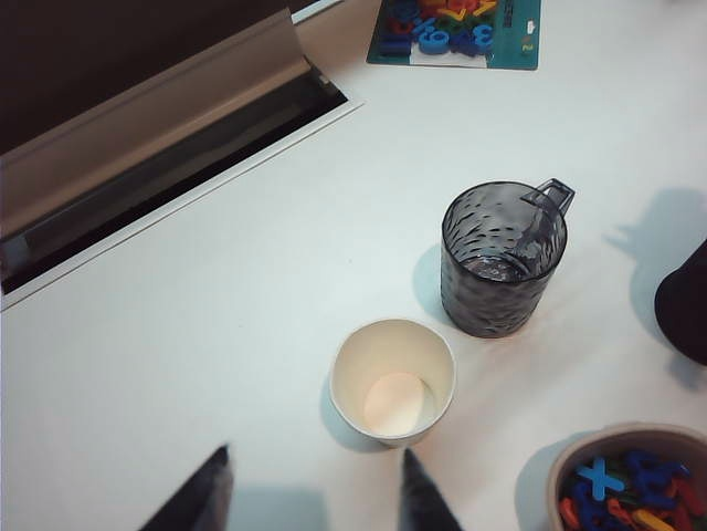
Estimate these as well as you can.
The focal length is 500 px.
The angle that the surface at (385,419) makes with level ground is 4°.
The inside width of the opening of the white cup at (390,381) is 7 centimeters.
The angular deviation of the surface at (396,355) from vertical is 6°.
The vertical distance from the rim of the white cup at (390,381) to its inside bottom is 8 centimeters.
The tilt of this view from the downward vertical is 30°.
